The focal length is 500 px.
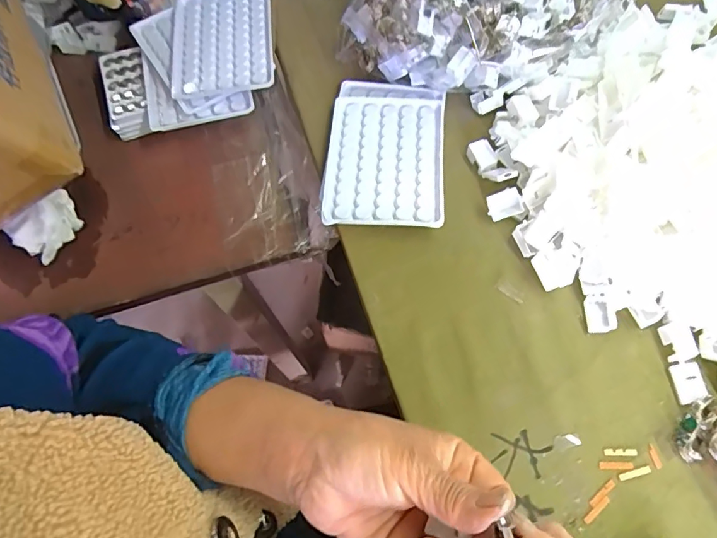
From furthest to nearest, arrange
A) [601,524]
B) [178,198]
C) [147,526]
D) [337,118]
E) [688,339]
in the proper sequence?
[178,198]
[337,118]
[688,339]
[601,524]
[147,526]

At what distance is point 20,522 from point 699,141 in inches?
17.80

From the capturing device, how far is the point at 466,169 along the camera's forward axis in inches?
16.26

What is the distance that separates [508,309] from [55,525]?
11.36 inches

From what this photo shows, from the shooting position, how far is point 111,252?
452mm

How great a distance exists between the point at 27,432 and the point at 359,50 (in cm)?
37.3

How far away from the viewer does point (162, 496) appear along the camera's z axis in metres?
0.267

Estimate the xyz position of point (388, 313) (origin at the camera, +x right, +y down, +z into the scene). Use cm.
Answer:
(2.4, 3.3, 36.9)

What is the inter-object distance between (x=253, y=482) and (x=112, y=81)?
0.399 meters

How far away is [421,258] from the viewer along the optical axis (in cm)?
38.6

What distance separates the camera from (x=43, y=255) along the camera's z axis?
1.455 ft

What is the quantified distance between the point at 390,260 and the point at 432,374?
0.094 m

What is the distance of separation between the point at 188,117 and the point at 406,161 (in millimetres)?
209

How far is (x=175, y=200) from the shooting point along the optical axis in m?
0.469

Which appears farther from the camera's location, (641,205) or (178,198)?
(178,198)

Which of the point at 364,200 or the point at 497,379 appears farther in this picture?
the point at 364,200

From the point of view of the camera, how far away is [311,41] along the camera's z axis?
0.471 metres

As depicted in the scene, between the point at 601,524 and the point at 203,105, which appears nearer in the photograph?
the point at 601,524

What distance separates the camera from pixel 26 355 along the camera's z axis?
0.314 meters

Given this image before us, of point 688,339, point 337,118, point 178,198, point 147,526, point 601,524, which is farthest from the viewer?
point 178,198

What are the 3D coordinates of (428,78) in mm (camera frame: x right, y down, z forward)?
(62, -167, 431)

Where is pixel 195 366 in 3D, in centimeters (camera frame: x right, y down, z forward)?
(-10.3, 6.2, 33.2)

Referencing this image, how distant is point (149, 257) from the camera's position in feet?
1.469
